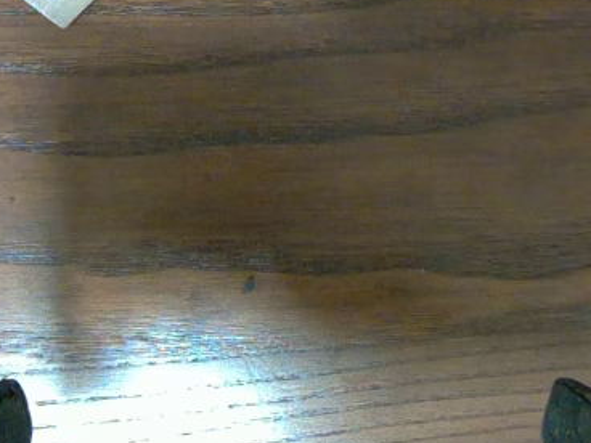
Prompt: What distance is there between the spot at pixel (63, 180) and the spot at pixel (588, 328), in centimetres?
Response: The distance is about 12.8 centimetres.

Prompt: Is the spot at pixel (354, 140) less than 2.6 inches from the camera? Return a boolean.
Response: False

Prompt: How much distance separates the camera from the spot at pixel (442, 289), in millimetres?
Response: That's 123 millimetres.

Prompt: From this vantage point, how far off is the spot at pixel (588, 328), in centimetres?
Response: Depth: 12.8 centimetres.

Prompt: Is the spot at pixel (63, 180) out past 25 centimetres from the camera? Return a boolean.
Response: False

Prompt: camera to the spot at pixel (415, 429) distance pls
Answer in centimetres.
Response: Looks like 12.6 centimetres.

